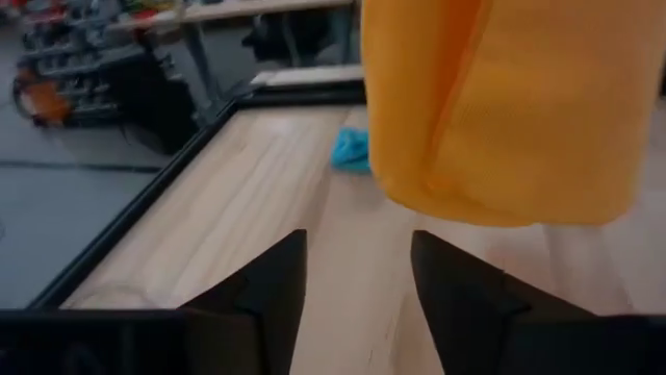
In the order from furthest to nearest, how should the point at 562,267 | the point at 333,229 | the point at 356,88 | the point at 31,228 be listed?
the point at 31,228 > the point at 356,88 > the point at 333,229 > the point at 562,267

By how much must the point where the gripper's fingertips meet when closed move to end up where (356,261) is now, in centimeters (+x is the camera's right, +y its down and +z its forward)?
(1.1, 5.5, 24.2)

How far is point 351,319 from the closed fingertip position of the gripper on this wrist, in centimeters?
21.9

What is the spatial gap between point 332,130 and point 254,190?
0.168 m

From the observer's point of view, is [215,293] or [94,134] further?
[94,134]

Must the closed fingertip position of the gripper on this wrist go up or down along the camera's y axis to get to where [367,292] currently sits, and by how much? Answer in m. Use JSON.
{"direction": "down", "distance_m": 0.078}

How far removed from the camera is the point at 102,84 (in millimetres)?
2277

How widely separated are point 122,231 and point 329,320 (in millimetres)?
316

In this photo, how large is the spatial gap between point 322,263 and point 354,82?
0.407 meters

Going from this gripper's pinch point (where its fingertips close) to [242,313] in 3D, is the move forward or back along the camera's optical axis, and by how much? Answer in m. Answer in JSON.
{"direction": "back", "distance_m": 0.052}

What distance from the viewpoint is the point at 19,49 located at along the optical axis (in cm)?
232.1

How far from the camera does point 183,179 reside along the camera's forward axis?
52.3 cm

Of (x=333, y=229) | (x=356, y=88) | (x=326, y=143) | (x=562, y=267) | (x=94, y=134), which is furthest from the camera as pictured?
(x=94, y=134)

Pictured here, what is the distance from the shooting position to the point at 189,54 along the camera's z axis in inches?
89.00

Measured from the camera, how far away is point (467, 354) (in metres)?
0.073

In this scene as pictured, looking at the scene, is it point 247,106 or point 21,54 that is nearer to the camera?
point 247,106

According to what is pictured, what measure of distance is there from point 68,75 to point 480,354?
3.081 meters

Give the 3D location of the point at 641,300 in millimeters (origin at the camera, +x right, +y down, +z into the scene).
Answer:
(251, 90, 274)

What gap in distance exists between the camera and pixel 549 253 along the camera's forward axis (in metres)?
0.321

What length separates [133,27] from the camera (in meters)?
1.832

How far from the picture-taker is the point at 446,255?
0.084m

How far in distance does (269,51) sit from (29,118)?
2338mm

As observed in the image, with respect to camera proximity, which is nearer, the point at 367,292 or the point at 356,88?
the point at 367,292

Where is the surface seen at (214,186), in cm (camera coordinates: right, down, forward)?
(-17.8, -0.6, 49.5)

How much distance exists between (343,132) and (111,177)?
2.194m

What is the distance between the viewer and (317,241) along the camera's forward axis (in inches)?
15.05

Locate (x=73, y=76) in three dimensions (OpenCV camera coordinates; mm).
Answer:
(-1837, -803, 2333)
